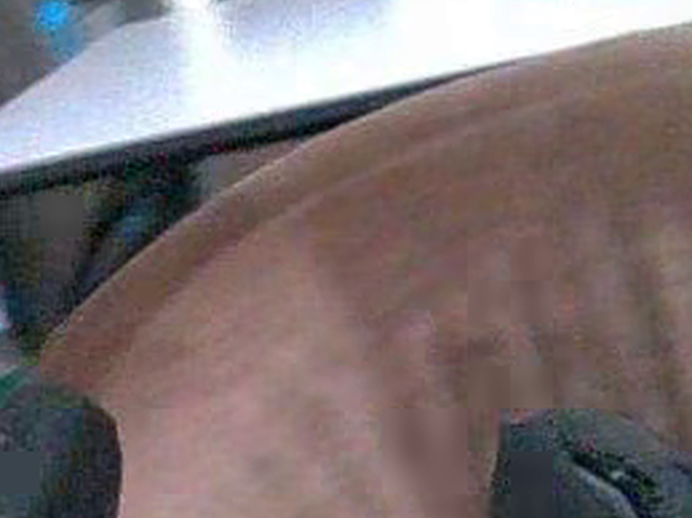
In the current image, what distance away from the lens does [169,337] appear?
627mm

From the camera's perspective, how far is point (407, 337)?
660 mm

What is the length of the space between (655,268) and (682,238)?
0.073 ft

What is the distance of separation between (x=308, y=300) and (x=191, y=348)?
0.258 feet

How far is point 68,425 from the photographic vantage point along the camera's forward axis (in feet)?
0.278

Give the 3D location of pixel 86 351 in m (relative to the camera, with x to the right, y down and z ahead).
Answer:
(-0.152, 0.054, 0.629)

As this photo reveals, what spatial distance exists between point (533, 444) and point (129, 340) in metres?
0.553

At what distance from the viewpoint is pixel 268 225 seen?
681mm

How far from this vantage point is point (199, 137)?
2.847 feet

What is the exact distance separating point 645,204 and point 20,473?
0.626 m

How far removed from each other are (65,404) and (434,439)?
1.904 feet

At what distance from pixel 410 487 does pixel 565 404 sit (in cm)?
10.3

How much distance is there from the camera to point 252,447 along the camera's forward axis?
61.1cm

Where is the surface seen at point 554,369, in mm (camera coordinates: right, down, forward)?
(122, 67, 659)

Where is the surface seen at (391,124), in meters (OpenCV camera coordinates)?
(0.028, -0.086, 0.731)

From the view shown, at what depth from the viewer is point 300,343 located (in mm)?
646

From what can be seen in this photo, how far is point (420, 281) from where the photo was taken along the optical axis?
0.667 metres

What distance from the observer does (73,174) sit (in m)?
0.903
